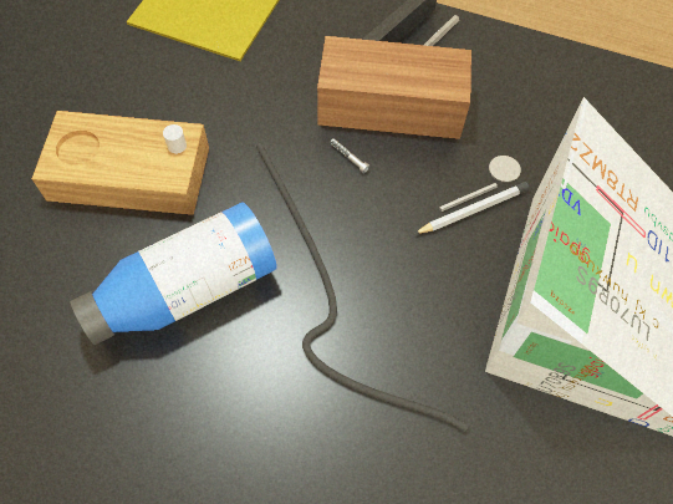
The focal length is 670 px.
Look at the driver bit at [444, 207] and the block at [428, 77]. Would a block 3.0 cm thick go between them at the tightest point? Yes.
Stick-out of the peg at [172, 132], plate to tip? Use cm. 1.4 cm.
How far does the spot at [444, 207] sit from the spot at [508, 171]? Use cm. 5.9 cm.
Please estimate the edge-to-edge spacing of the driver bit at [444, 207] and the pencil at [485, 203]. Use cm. 0.5 cm.
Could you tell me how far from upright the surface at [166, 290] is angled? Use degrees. 50°.
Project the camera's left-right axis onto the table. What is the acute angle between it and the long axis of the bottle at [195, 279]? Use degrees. 31°.
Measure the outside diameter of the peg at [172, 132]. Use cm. 1.3 cm.
